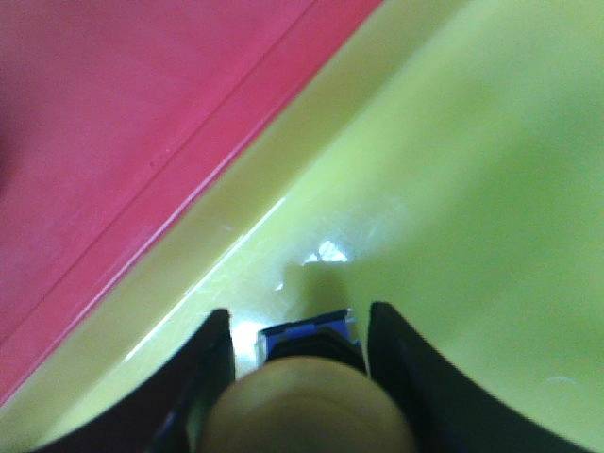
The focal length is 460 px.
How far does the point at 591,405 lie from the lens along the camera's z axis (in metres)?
0.141

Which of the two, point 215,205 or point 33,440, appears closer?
point 215,205

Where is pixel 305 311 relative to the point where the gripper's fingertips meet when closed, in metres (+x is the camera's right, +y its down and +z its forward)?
(-0.001, 0.001, 0.044)

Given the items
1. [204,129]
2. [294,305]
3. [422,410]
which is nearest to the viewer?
[422,410]

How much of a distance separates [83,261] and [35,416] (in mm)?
71

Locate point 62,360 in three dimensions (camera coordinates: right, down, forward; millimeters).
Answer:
(-80, 49, 159)

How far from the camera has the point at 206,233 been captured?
6.26 inches

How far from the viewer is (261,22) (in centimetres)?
16.3

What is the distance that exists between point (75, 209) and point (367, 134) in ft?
0.370

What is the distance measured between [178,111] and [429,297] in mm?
109

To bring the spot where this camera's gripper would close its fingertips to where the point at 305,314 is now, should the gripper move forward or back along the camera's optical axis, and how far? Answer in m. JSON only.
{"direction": "forward", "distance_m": 0.044}

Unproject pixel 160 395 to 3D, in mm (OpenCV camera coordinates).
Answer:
(-22, 29, 75)

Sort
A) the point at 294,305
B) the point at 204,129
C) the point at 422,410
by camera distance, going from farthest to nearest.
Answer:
the point at 294,305 → the point at 204,129 → the point at 422,410

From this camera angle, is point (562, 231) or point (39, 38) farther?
point (39, 38)

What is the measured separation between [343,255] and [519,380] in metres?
0.067

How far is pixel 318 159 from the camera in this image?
15.9 cm

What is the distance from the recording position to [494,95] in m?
0.148

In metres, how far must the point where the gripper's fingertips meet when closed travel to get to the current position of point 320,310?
0.043

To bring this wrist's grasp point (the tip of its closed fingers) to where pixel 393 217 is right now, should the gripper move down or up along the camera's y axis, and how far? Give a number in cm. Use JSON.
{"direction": "up", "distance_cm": 3.1}

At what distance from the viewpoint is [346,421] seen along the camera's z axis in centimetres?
7.6

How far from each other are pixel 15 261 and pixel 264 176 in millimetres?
106

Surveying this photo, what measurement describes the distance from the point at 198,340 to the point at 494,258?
3.91 inches

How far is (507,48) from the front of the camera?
0.148 metres

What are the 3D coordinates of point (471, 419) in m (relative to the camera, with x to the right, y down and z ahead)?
(0.025, 0.029, 0.068)

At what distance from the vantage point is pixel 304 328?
0.106 m

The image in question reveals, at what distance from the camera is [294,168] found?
0.524 feet

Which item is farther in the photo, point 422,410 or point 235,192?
point 235,192
